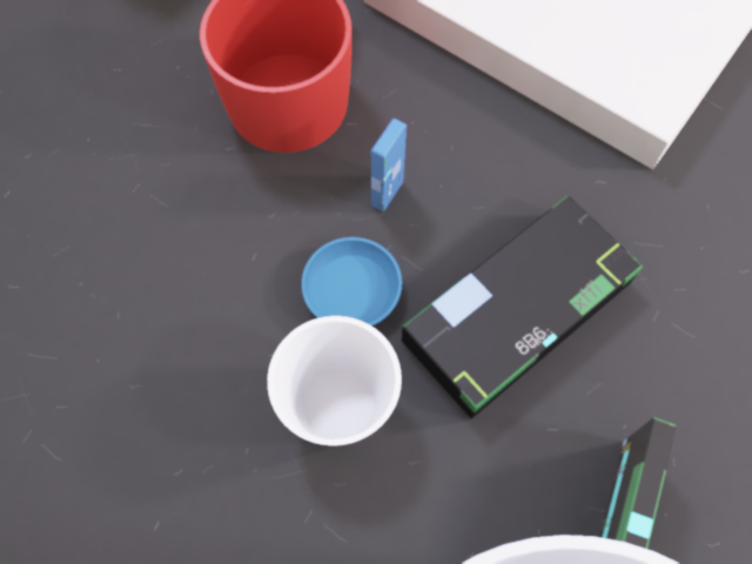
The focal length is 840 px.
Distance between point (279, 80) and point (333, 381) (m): 0.20
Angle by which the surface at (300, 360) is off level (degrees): 77
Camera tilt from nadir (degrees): 23
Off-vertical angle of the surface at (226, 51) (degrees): 4
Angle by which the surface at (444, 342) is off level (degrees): 0
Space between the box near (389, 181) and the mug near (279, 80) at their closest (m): 0.04
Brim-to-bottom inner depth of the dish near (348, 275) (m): 0.01
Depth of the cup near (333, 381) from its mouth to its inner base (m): 0.05
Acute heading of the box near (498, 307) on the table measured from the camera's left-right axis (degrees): 40
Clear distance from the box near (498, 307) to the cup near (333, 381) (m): 0.02
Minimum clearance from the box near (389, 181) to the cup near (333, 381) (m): 0.09
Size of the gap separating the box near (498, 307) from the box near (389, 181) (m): 0.07
